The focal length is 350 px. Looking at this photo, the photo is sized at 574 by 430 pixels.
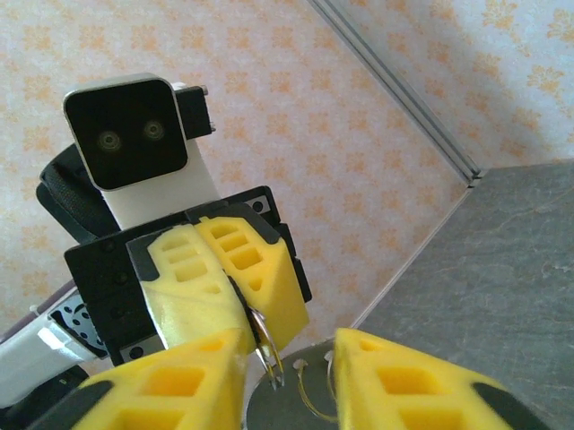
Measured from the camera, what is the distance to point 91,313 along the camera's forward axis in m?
0.148

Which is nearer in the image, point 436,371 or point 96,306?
point 436,371

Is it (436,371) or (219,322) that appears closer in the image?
(436,371)

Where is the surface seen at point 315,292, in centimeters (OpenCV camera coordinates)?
(5.7, 18.6, 81.2)

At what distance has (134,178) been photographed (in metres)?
0.154

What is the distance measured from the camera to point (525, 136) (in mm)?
659

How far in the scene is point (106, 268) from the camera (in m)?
0.148

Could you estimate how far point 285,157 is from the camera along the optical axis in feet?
2.539

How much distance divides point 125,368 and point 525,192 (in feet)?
2.422

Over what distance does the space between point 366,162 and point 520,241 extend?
36.0 centimetres

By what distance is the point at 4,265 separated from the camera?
26.39 inches

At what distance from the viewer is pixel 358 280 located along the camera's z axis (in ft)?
2.731

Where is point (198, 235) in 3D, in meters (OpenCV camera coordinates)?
(-0.035, 0.009, 0.135)

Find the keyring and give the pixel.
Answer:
[262,324]

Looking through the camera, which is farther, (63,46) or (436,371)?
(63,46)

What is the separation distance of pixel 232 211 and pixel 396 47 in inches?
28.12

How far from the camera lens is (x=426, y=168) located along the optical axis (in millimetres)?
849

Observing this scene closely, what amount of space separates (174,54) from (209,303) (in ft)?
2.407
